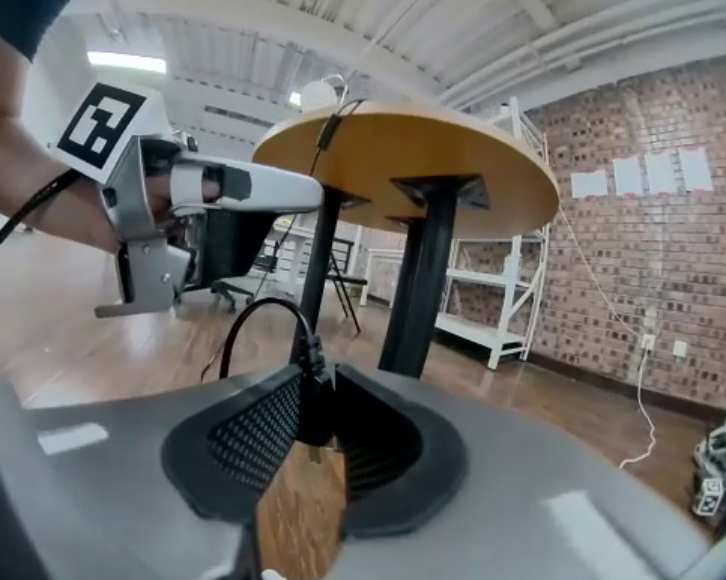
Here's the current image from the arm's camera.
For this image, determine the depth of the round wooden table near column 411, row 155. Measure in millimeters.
365 millimeters
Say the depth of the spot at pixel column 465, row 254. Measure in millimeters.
2141 millimeters
